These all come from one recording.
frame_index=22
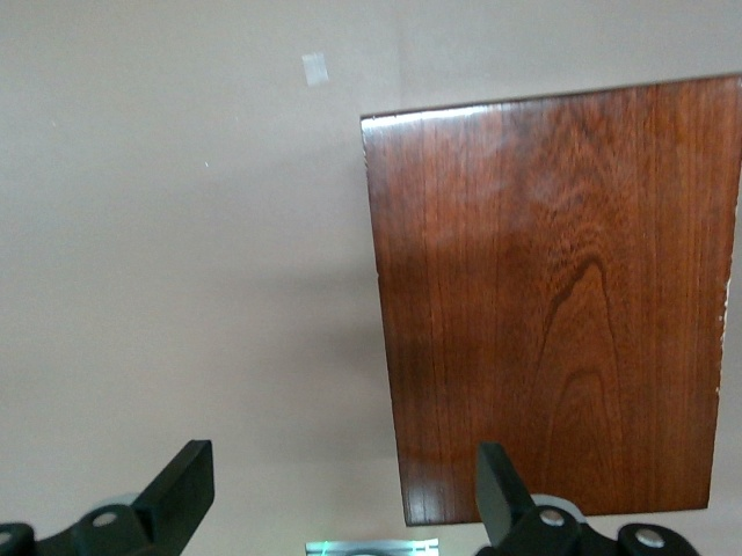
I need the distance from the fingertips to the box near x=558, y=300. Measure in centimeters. 23.1 centimeters
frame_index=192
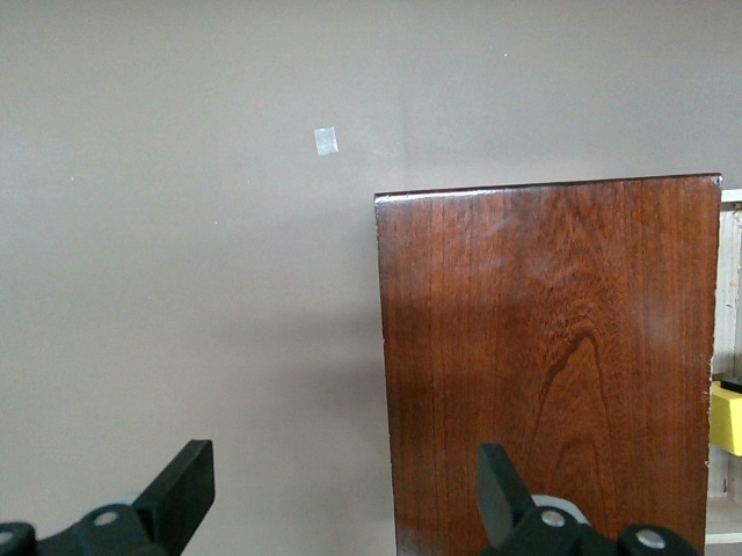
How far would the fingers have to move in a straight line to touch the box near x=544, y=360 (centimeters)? 23.5 centimeters
